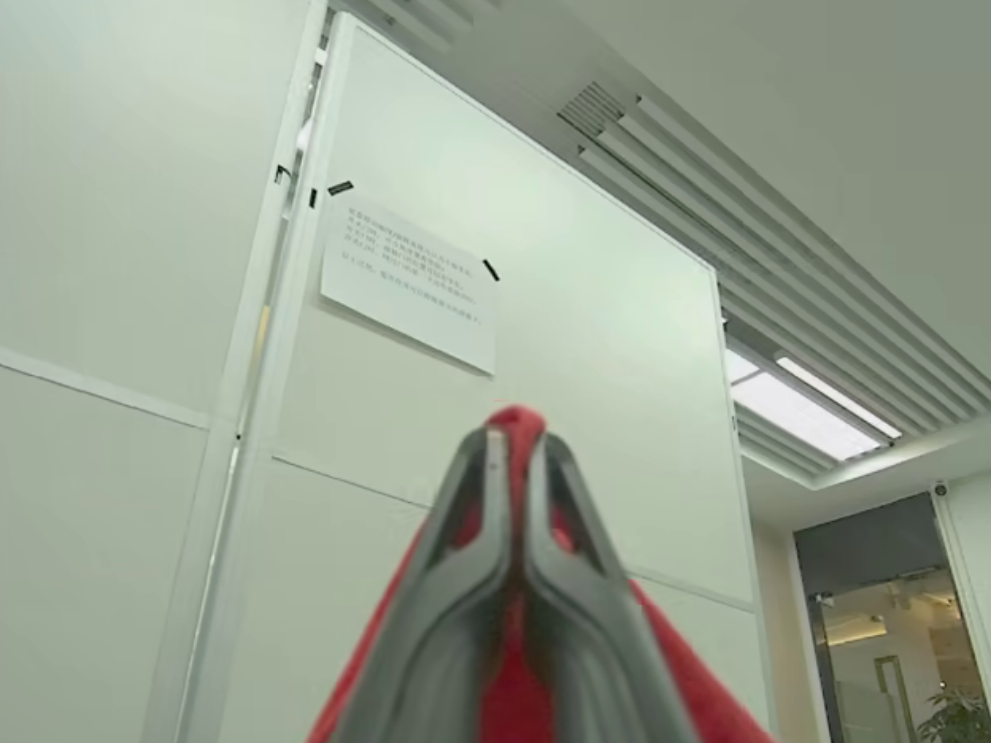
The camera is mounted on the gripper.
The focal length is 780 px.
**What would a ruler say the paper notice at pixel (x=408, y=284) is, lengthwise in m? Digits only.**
0.292

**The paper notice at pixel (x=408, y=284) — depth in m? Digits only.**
1.143

